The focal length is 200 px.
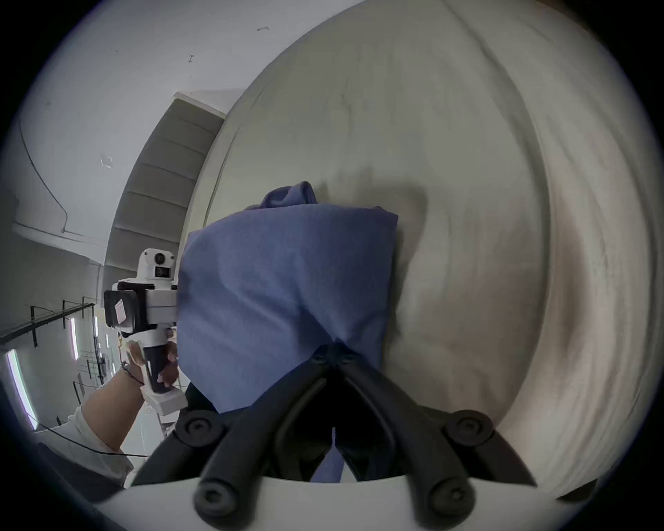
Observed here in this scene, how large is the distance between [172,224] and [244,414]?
94.6 centimetres

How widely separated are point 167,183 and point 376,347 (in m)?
1.031

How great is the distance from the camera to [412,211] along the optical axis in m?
0.088

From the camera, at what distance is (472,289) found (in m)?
0.065

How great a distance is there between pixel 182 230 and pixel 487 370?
1.004 m

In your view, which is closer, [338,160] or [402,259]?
[402,259]

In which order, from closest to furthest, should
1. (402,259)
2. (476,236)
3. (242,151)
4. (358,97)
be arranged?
(476,236) → (402,259) → (358,97) → (242,151)

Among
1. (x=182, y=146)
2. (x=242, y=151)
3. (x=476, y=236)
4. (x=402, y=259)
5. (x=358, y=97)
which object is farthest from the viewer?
(x=182, y=146)

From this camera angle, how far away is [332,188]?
0.124m

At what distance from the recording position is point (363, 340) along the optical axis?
91mm

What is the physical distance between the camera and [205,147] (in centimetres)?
76.7

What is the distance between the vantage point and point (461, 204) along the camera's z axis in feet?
0.238

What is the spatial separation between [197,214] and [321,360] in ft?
1.792

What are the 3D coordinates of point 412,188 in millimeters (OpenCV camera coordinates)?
(41, -39, 89)

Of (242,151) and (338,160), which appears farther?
(242,151)

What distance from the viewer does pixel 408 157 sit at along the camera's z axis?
0.303 feet

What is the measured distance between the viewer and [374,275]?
9.4 cm

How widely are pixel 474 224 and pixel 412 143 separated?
0.059 meters

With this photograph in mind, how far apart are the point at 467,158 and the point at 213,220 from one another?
367 mm

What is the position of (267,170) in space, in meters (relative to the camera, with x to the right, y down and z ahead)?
(-0.072, -0.107, 0.196)

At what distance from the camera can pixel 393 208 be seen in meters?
0.095

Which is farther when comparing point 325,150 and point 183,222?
point 183,222

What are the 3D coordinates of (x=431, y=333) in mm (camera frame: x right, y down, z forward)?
(42, 29, 74)
